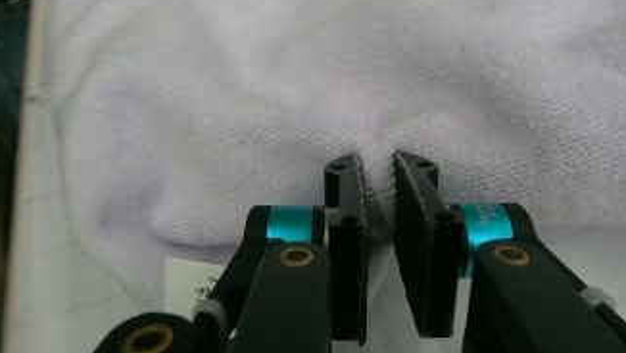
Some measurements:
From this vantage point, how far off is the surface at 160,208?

12.6 centimeters.

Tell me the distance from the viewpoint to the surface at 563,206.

9.5 centimeters.

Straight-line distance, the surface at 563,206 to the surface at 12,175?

28.3 centimeters.

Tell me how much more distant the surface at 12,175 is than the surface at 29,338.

13.8 centimeters.

